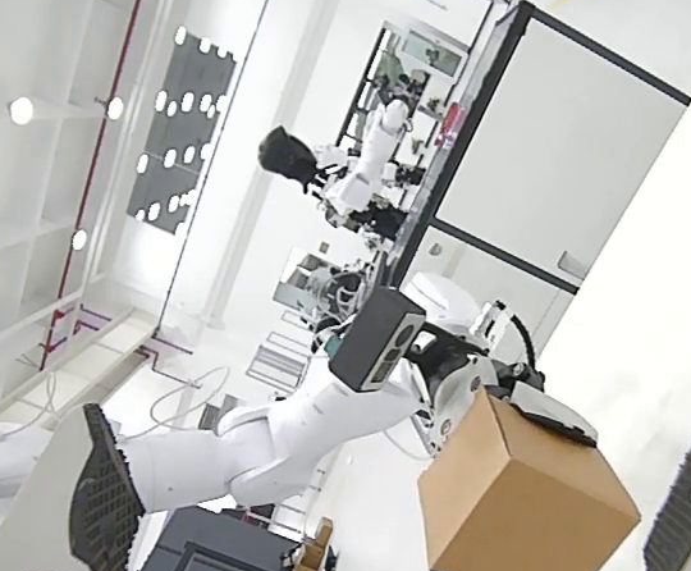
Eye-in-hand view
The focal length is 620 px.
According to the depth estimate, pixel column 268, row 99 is 6.32 m from the camera.
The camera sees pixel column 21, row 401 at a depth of 6.28 m.
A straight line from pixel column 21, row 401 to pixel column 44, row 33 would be 3.33 m long.
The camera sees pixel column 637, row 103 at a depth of 1.01 m.
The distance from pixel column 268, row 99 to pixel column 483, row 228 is 5.59 m.
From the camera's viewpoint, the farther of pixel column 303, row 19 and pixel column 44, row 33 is pixel column 303, row 19.
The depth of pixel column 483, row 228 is 1.08 m.
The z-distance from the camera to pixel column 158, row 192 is 6.44 m.
